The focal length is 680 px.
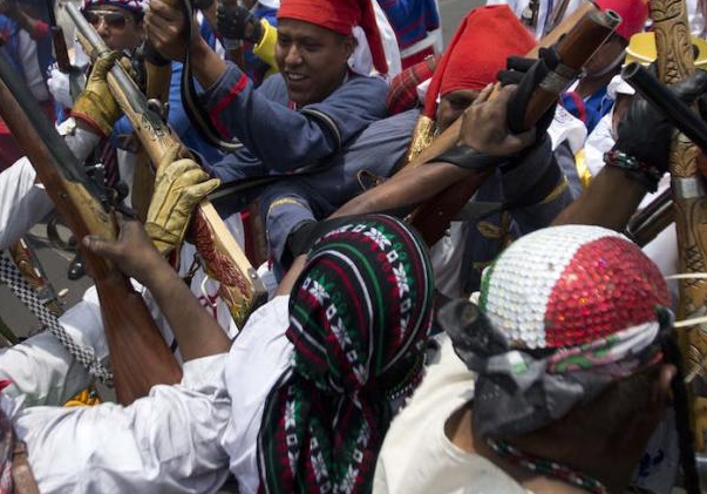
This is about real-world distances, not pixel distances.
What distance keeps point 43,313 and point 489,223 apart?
5.03 ft

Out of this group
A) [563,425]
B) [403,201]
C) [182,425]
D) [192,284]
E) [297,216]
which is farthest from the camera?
[192,284]

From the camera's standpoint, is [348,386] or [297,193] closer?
[348,386]

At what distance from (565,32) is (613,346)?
0.84m

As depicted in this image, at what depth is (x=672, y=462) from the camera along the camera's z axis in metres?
2.28

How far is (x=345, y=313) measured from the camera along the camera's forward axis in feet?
3.97

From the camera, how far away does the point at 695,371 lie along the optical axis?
1657mm

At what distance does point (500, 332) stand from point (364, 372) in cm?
25

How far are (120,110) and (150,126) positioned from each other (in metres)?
0.32

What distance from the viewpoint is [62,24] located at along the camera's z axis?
3330 millimetres

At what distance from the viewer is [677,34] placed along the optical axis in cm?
175

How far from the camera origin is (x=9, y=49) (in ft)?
14.7

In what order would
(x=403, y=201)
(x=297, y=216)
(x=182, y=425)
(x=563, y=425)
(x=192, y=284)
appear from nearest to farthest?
(x=563, y=425), (x=182, y=425), (x=403, y=201), (x=297, y=216), (x=192, y=284)

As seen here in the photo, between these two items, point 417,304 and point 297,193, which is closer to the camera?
point 417,304

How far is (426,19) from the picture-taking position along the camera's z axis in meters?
5.49

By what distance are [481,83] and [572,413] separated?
4.11ft

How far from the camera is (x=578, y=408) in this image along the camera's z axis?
3.78ft

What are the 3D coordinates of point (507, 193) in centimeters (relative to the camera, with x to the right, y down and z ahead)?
(48, -18, 224)

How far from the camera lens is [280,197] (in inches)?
91.6

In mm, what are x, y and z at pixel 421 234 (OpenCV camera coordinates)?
(194, -46, 2058)

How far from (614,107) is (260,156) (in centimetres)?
166

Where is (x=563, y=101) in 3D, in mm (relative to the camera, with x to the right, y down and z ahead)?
(909, -648, 3029)
